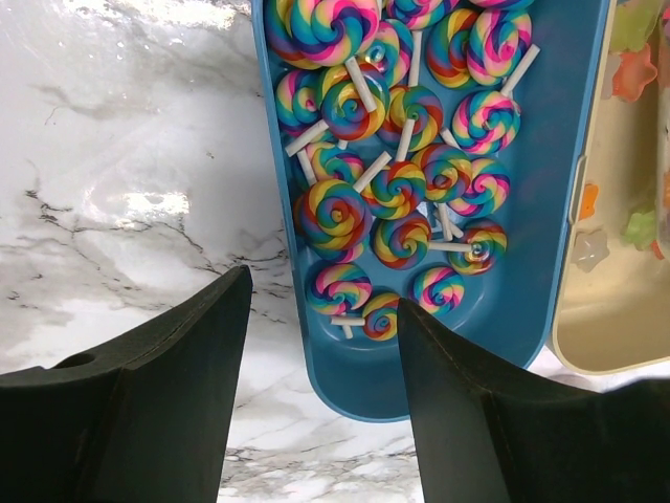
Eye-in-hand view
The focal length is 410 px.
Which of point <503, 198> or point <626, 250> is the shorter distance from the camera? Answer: Point <503, 198>.
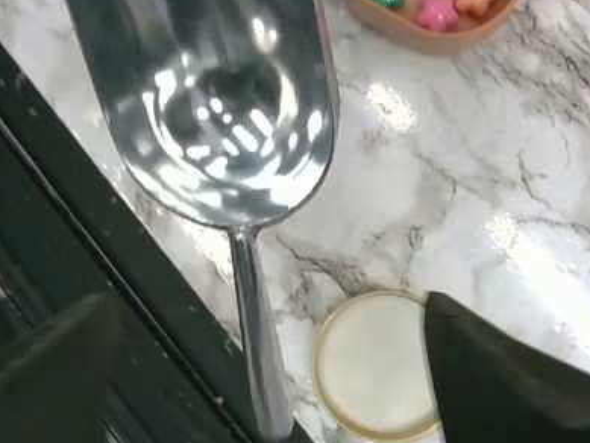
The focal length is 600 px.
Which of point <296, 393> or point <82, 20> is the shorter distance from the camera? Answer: Point <82, 20>.
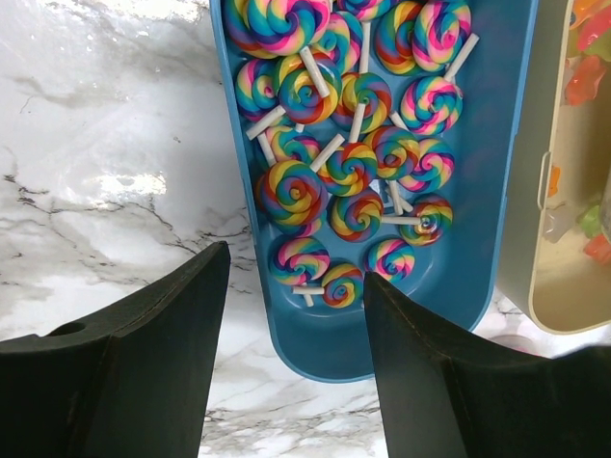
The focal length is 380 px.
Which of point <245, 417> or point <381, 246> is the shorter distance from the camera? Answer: Point <381, 246>.
